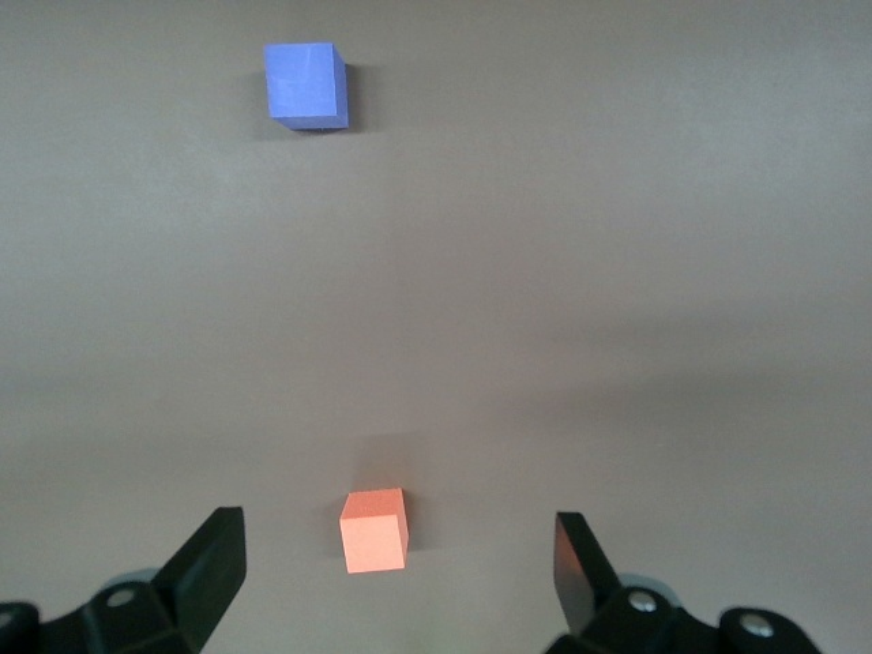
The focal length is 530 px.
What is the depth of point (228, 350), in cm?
56.4
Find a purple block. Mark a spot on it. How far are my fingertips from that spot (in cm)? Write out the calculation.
Where the fingertips would meet: at (404, 521), depth ≈ 16.4 cm
Purple block: at (305, 85), depth ≈ 45.8 cm
Ahead = object depth − fingertip depth = 45.8 − 16.4 = 29.4 cm
Right of the fingertips ≈ -10.6 cm
Down from the fingertips ≈ -27.3 cm
Straight-line distance = √(ahead² + right² + down²) = √(29.4² + (-10.6)² + (-27.3)²) = 41.5 cm
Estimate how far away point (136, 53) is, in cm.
50.6
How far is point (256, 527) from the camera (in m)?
0.606
